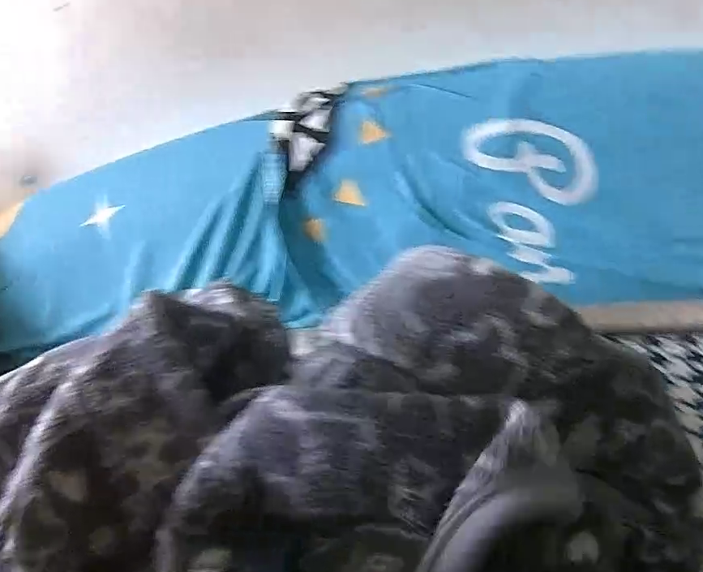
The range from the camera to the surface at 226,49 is 19.6 inches.
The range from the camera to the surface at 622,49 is 16.2 inches.
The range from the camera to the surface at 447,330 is 5.6 inches.
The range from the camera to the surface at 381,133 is 16.5 inches.
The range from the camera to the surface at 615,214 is 14.6 inches.
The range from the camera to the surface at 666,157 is 14.0 inches.
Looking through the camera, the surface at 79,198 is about 20.6 inches away.
